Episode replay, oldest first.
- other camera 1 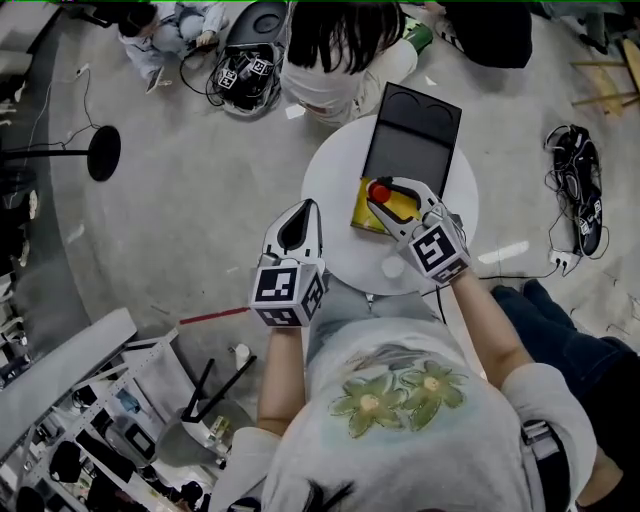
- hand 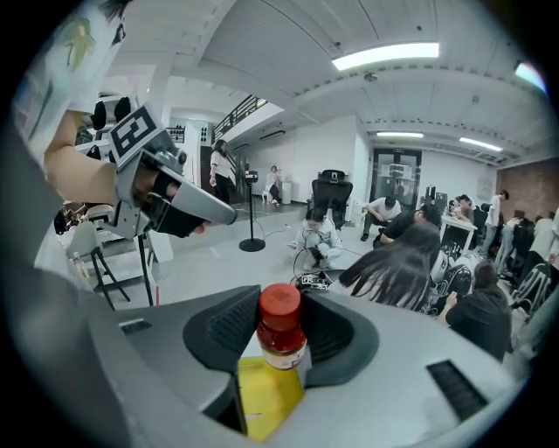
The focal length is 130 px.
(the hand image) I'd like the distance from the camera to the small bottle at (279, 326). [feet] Roughly 0.3 feet
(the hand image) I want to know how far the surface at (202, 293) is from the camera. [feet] Roughly 3.6 feet
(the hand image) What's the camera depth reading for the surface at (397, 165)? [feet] Roughly 12.2 feet
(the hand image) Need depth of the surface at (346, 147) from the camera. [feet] Roughly 9.2 feet
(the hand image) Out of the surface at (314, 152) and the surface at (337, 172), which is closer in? The surface at (337, 172)
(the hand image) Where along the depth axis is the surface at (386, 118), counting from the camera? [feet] Roughly 7.5 feet
